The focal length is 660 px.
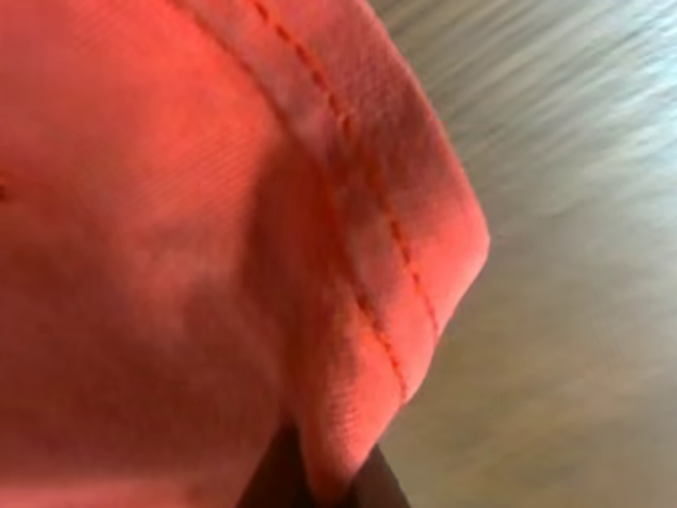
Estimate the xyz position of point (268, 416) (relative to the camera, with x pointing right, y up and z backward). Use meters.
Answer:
(-0.011, -0.025, -0.101)

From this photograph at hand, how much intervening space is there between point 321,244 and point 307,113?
1.7 cm

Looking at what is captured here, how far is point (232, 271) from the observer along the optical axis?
9.1cm

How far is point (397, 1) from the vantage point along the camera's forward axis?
81 mm

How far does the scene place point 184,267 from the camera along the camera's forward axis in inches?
3.55

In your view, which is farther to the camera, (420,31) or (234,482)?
(234,482)

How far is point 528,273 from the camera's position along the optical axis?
0.10 meters

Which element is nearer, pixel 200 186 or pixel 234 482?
pixel 200 186

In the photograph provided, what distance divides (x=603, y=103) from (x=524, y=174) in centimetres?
1.4

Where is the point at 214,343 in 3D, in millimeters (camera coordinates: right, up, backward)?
(-18, -13, -96)

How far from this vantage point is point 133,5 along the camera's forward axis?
0.07 metres

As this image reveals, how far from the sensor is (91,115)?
0.08 m

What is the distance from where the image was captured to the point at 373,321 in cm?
9.0

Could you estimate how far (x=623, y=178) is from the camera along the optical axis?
0.10m

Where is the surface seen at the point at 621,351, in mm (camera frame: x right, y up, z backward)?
(48, -17, -113)

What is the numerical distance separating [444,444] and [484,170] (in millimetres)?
53

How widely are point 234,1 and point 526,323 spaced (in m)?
0.07

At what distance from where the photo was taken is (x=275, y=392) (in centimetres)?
9.8

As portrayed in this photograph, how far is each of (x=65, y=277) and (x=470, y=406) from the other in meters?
0.07

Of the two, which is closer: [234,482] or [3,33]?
[3,33]
